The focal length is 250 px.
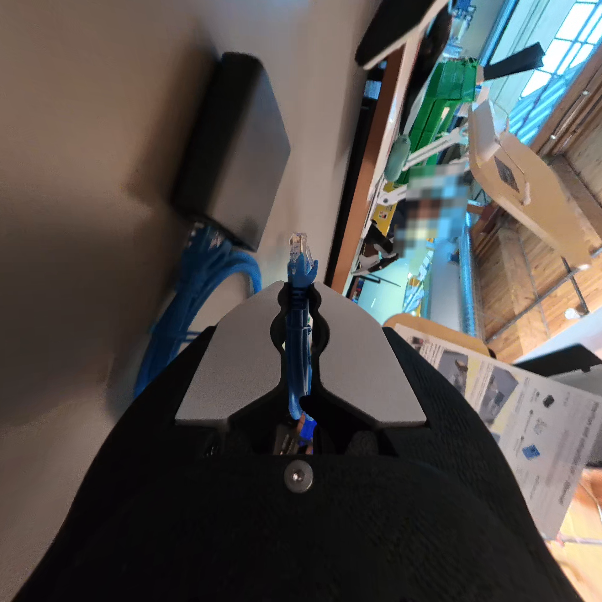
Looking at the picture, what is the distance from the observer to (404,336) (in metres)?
0.488

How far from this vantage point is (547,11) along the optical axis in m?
4.095

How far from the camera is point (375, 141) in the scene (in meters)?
0.356

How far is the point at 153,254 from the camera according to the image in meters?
0.096

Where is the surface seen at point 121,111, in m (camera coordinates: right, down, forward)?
(-0.049, -0.052, 0.069)

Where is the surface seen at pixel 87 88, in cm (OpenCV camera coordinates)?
(-5.1, -5.1, 6.1)

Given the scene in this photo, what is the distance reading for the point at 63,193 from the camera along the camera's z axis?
63mm

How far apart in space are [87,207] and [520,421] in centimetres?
73.7

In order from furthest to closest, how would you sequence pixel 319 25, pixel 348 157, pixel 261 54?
pixel 348 157, pixel 319 25, pixel 261 54

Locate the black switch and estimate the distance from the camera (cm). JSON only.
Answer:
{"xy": [234, 156], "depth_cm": 9.1}

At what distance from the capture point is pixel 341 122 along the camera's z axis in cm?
27.6

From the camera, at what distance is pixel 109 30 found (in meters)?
0.061

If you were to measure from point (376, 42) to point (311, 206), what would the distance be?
190 mm

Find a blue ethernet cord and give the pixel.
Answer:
(298, 325)

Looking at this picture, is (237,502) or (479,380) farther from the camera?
(479,380)

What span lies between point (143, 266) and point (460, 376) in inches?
22.65

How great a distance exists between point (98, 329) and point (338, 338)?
8.2cm

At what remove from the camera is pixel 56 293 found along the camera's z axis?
0.227 feet
